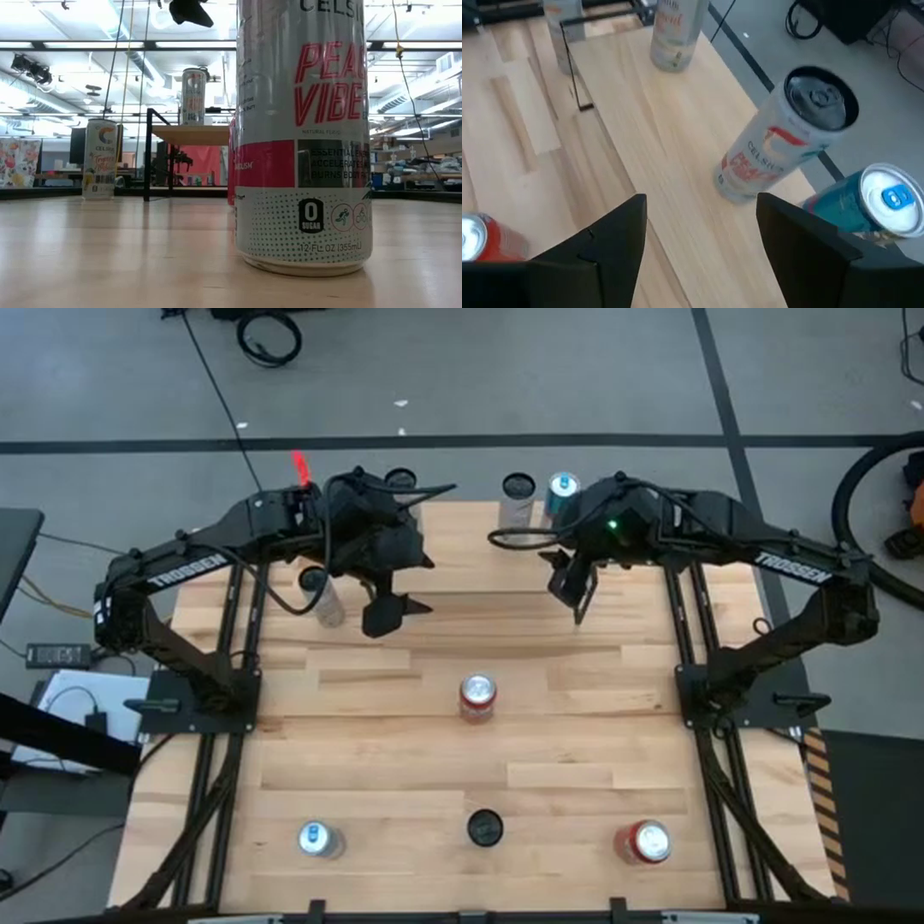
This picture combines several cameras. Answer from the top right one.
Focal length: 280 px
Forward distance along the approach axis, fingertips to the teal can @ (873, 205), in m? 0.066
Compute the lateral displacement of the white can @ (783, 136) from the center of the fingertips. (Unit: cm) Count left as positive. -6.4
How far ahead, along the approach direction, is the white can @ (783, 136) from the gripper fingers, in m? 0.094
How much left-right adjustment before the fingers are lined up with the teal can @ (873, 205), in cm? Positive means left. -12.0
